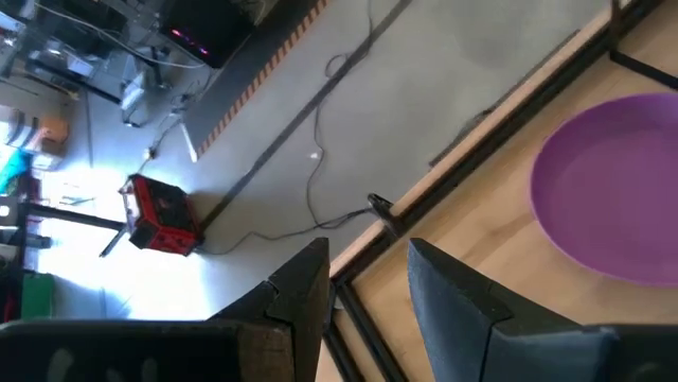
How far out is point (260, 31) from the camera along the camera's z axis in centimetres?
253.3

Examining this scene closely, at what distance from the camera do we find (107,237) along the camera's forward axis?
9.814ft

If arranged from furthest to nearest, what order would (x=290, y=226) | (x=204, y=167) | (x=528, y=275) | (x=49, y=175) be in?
(x=49, y=175) → (x=204, y=167) → (x=290, y=226) → (x=528, y=275)

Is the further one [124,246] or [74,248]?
[74,248]

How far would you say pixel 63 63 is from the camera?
3.184 meters

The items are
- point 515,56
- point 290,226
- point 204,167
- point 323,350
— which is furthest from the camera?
point 204,167

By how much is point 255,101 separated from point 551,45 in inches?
67.43

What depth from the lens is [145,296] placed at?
2404 millimetres

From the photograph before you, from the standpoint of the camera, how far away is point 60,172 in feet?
13.697

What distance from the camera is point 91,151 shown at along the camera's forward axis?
12.378 feet

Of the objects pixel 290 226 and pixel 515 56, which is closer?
pixel 515 56

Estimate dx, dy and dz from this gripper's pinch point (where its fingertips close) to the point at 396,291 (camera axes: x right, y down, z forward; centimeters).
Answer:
(6.7, 11.6, 36.6)

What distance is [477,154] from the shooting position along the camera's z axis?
454 mm

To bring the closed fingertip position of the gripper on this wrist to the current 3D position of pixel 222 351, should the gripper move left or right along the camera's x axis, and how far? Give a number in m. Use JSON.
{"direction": "left", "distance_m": 0.022}

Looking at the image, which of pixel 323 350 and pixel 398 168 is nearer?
pixel 323 350

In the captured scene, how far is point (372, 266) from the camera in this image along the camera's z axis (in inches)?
19.92

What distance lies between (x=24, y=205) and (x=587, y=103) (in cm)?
258.8

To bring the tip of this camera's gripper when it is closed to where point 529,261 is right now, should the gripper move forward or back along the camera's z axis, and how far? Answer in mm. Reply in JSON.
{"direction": "forward", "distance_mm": 286}

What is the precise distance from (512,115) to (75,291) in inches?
151.00

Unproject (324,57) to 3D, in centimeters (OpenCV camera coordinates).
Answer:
(-10.0, -81.4, 205.1)

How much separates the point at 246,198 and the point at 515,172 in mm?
1836

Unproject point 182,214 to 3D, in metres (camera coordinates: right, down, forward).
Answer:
(-1.017, 0.135, 2.193)

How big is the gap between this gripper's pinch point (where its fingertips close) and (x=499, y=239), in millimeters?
364

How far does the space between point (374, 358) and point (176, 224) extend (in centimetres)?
193.9

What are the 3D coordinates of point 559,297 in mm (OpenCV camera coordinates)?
(237, 113, 369)

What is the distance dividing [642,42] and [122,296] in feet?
10.207

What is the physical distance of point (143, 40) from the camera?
2.809 metres
